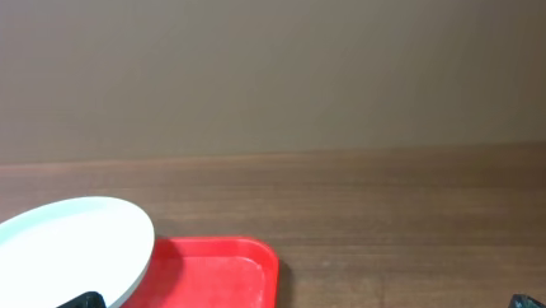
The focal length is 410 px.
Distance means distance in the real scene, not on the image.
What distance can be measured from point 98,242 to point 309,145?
31.9cm

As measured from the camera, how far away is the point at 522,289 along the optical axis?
0.33m

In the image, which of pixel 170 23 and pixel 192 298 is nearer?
pixel 192 298

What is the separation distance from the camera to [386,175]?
1.755ft

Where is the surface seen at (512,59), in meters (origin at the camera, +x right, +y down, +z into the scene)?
(0.330, -0.131, 0.543)

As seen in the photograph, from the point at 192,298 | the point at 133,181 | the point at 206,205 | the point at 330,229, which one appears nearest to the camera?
the point at 192,298

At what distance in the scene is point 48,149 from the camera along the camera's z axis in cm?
65.8

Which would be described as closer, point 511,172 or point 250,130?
point 511,172

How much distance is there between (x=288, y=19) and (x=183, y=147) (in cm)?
24.7

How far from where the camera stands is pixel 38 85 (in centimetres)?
61.4

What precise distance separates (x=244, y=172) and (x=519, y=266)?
35.2 cm

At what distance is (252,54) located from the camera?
1.868 feet

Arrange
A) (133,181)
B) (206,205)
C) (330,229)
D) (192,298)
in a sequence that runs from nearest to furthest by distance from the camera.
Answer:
(192,298), (330,229), (206,205), (133,181)

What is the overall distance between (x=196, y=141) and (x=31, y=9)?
0.27m

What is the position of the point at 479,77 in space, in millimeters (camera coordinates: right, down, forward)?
(290, -108, 557)

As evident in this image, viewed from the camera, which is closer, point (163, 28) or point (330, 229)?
point (330, 229)

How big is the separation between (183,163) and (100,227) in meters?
0.20

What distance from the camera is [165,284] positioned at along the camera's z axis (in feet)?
1.24

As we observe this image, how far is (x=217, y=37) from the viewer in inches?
22.18

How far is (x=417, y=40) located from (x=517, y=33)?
0.14m

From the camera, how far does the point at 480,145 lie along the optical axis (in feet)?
1.95

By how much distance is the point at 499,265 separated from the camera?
0.36 meters

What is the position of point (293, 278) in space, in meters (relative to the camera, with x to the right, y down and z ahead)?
(0.020, 0.112, 0.371)
